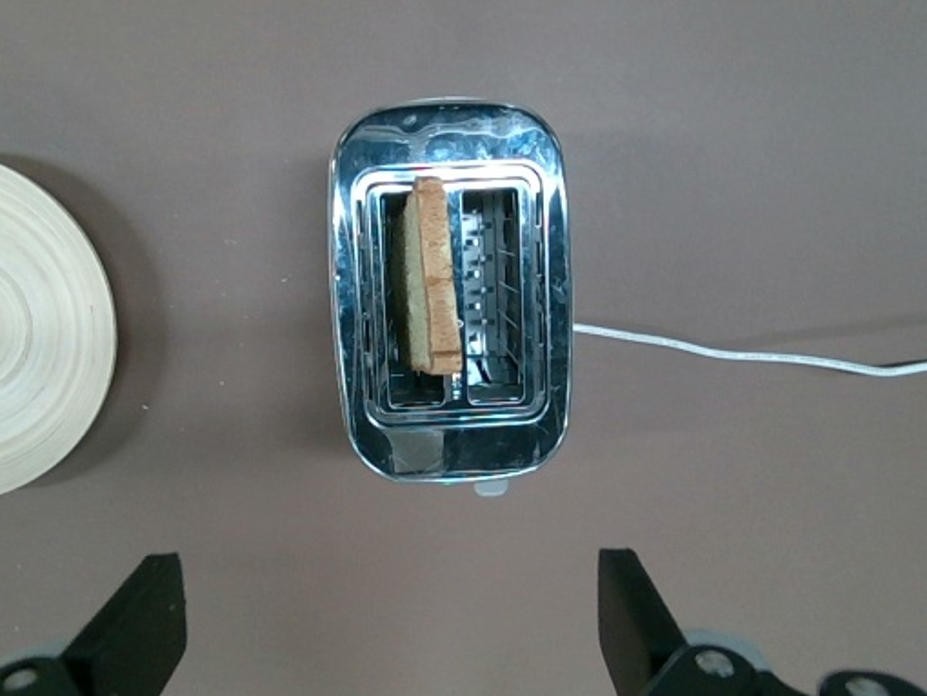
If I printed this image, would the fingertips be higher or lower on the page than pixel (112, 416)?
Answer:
Lower.
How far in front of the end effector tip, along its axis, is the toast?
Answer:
About 0.25 metres.
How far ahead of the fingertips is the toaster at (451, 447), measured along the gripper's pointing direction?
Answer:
About 0.29 metres.
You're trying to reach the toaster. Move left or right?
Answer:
Right.
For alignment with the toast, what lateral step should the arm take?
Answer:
Right by 0.01 metres.
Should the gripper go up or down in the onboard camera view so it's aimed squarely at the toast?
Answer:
Up.
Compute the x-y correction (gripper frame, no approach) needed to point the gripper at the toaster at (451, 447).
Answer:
Right by 0.02 metres, down by 0.07 metres.
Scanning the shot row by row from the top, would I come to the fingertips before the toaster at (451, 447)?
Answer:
No.
